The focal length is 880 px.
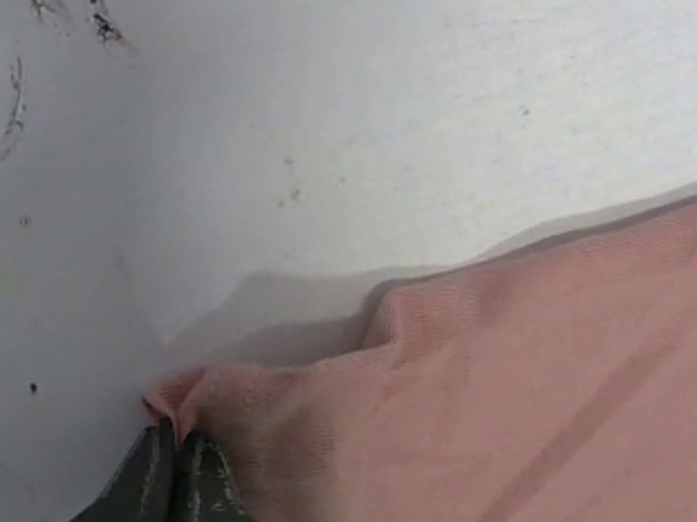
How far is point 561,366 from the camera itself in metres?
0.178

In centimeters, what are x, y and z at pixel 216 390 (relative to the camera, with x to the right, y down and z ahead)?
(-2.3, 2.2, 14.7)

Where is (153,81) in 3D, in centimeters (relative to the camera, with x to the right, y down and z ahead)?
(-3.0, -2.8, 13.7)

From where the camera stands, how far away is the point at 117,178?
137 millimetres

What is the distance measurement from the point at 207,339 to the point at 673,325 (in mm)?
97

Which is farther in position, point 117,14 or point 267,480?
point 267,480

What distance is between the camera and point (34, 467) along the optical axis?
14.1 centimetres

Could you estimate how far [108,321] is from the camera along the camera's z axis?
141mm

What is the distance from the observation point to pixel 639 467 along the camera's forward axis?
0.193 metres

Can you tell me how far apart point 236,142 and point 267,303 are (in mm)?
28

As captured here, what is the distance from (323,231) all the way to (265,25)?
3.5 centimetres

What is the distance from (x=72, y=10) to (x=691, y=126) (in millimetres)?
116

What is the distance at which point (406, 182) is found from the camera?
15.8 centimetres

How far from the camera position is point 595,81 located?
0.551 ft

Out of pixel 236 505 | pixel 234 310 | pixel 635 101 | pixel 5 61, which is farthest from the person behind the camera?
pixel 635 101

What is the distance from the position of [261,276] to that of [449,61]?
4.8 centimetres

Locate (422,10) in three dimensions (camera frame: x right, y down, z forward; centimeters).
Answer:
(1.1, -4.1, 15.2)

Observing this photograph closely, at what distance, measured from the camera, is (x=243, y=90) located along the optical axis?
0.143m

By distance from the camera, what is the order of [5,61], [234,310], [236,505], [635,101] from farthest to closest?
[635,101]
[234,310]
[5,61]
[236,505]

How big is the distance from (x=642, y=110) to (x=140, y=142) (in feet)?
0.307

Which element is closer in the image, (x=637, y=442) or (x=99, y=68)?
(x=99, y=68)

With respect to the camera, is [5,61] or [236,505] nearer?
[236,505]

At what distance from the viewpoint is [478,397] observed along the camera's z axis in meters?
0.171
